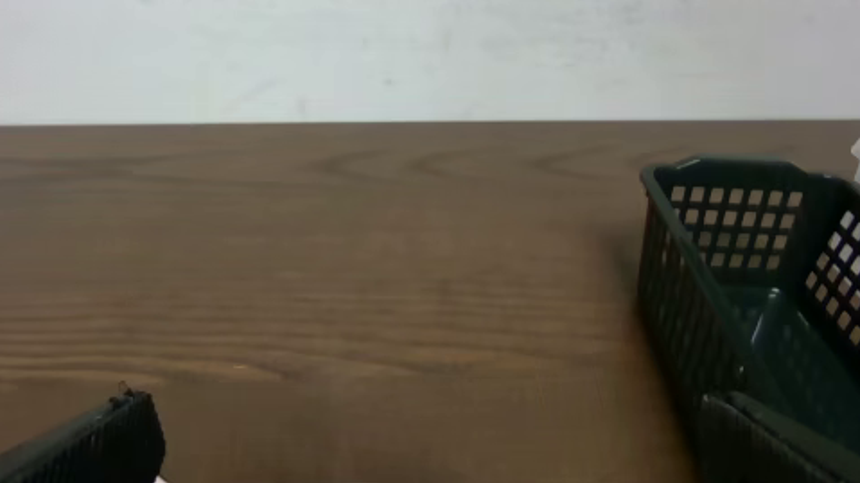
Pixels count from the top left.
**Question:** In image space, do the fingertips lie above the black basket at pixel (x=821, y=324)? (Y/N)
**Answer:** N

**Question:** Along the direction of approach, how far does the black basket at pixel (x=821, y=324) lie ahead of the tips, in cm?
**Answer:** 21.1 centimetres

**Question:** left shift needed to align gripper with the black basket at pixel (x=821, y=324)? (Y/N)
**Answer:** N

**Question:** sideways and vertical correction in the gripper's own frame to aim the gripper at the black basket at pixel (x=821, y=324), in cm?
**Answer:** 23.7 centimetres right, 13.6 centimetres down

